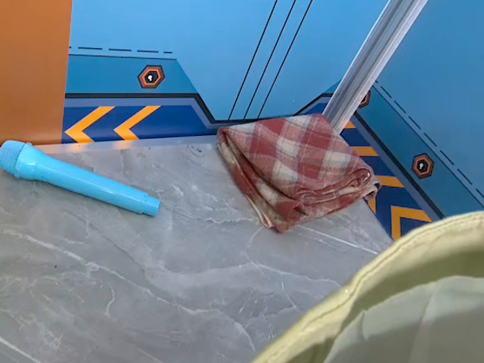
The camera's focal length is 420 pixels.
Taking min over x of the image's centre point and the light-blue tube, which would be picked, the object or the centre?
the object
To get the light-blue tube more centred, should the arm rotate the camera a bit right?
no
